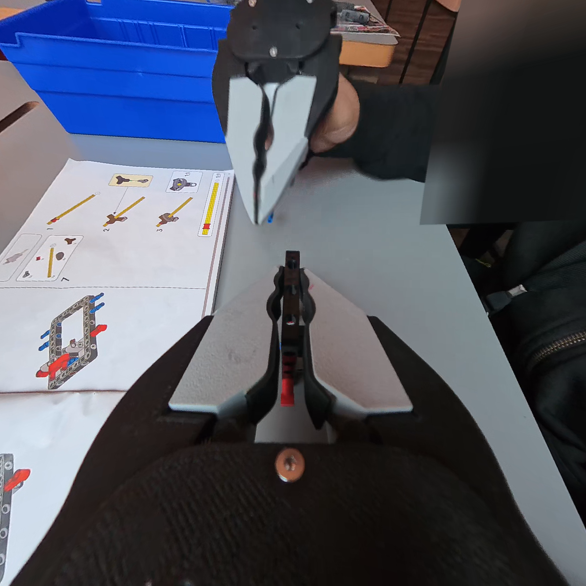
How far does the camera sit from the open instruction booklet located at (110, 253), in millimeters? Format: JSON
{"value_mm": 229}

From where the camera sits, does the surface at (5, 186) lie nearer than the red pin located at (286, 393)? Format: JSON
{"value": false}

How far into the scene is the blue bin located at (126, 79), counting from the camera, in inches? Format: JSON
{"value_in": 11}

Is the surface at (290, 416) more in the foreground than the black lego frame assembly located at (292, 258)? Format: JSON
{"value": false}

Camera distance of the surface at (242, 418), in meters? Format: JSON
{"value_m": 0.07}

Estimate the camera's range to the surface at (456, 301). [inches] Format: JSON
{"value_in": 9}

